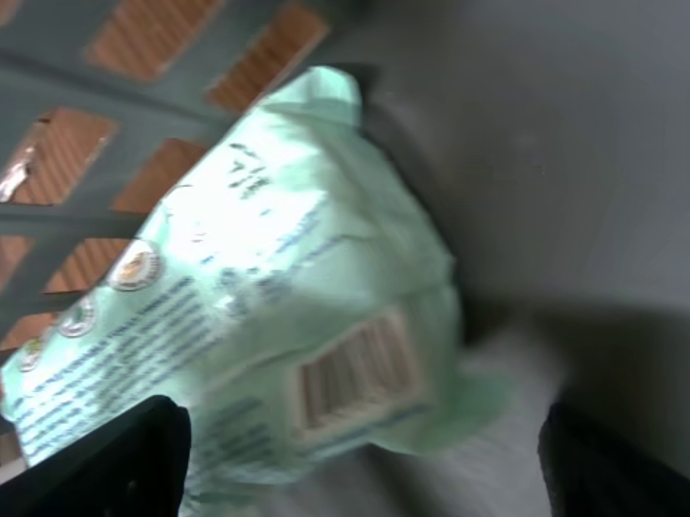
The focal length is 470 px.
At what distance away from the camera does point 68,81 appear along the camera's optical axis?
0.233 ft

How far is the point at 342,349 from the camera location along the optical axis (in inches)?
3.40

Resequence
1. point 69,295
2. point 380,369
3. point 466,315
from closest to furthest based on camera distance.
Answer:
point 380,369 < point 466,315 < point 69,295

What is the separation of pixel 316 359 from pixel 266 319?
0.048 ft

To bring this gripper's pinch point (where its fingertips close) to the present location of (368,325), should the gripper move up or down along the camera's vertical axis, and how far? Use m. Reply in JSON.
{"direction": "up", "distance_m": 0.022}

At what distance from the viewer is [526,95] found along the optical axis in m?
0.091

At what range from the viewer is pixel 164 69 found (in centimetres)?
7.8

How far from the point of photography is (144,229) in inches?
4.13

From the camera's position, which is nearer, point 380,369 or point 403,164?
point 380,369

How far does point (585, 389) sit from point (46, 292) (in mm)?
126

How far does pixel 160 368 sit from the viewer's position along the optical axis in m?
0.111

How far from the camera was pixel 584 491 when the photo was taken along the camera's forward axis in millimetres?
78

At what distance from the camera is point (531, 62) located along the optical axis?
90 mm

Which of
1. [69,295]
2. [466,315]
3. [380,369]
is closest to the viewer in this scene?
[380,369]

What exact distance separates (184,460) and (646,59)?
0.121 m

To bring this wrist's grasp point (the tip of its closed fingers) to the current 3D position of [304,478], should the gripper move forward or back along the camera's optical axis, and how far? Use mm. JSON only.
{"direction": "forward", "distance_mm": 33}

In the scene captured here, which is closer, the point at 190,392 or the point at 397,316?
the point at 397,316

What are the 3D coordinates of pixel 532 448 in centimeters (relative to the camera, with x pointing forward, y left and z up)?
(10.0, -4.1, -4.2)

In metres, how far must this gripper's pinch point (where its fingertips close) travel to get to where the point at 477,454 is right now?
0.032

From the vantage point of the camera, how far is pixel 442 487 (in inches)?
4.36

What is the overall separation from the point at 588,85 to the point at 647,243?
0.032 metres

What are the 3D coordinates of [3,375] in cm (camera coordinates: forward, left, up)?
(11.8, 8.5, -2.9)

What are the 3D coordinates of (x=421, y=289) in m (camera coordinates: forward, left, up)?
(0.086, -0.014, -0.006)

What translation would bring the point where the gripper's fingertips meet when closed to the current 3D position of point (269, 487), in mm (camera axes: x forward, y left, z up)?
(4, 19, -15)

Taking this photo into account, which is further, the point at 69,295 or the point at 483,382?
the point at 69,295

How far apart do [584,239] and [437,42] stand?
0.164 feet

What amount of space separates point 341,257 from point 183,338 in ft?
0.152
